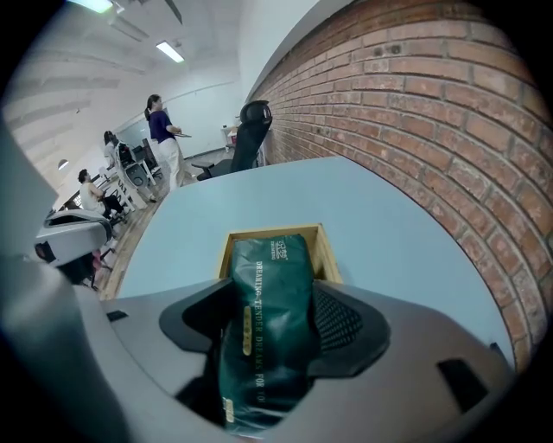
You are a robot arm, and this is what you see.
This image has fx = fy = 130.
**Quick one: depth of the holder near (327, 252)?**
0.129 m

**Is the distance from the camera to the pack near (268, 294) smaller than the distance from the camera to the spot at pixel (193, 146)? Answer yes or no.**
yes

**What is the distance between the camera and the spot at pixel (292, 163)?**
0.524 m

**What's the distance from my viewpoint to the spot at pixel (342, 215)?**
0.282 m

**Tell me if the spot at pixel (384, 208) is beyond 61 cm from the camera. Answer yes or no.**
no

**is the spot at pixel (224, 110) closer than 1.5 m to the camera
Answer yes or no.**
no

